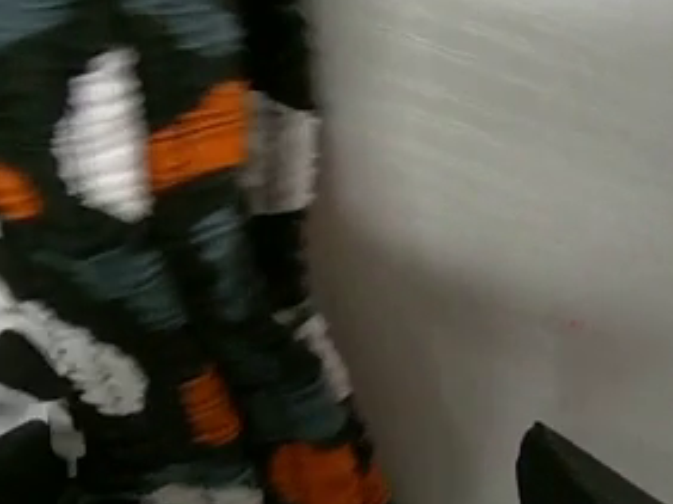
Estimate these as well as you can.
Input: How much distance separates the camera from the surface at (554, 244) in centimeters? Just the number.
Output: 13.8
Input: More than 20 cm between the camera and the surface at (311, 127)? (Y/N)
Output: N
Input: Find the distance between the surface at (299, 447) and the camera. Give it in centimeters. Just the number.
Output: 13.6
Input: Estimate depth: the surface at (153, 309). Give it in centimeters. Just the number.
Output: 12.2
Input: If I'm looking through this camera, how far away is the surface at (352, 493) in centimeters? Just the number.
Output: 13.9
